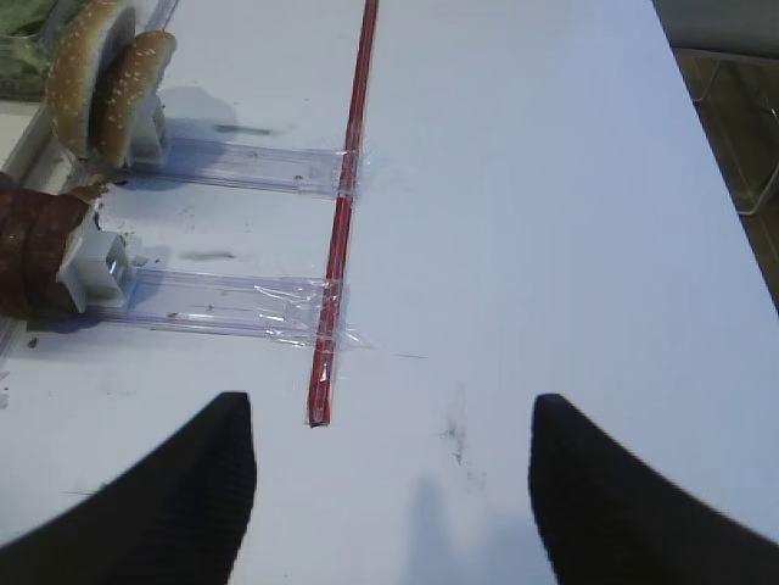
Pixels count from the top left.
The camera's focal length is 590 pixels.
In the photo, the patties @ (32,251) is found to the left of the gripper.
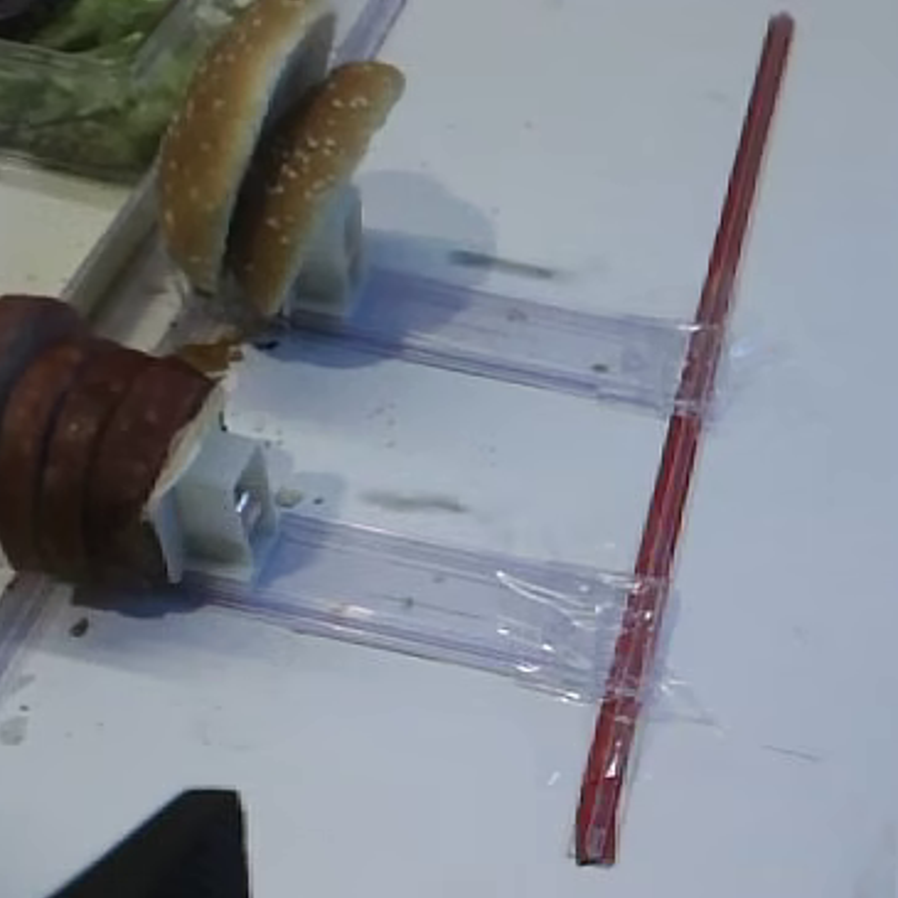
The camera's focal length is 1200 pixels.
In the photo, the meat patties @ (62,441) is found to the left of the gripper.
